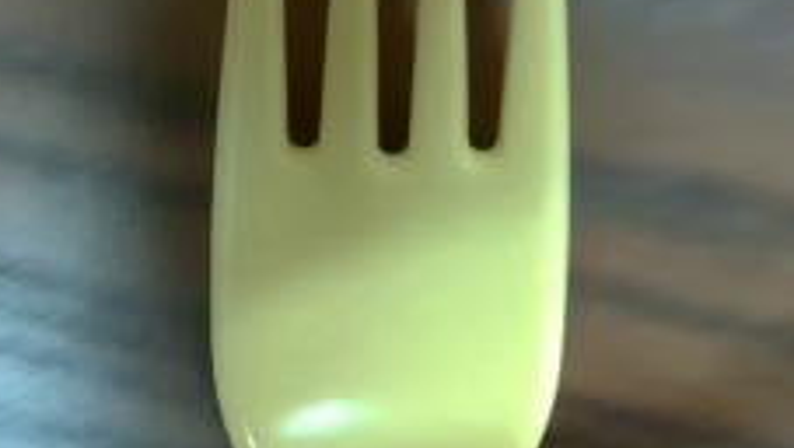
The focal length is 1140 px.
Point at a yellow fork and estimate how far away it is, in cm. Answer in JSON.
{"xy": [386, 253], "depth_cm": 8.1}
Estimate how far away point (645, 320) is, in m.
0.09
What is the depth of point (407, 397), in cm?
8.3
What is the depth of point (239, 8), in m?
0.08
